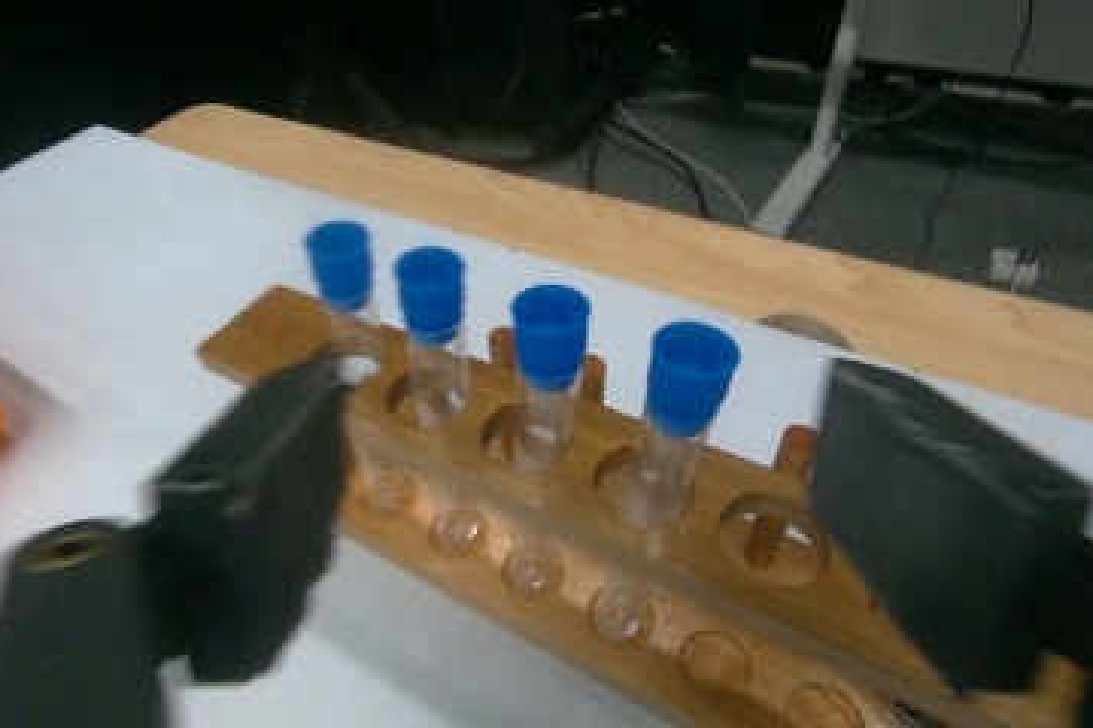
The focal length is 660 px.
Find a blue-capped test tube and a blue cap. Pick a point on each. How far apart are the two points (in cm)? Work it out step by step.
Blue-capped test tube: at (335, 241), depth: about 16.0 cm
Blue cap: at (551, 307), depth: about 13.7 cm
Difference in the image plane: about 5.4 cm
Depth difference = 16.0 - 13.7 = 2.3 cm
Straight-line distance = sqrt(difference in the image plane^2 + depth difference^2) = sqrt(5.4^2 + 2.3^2) = 5.9 cm
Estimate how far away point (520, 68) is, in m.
1.46
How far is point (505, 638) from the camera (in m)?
0.21
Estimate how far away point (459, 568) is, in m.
0.22
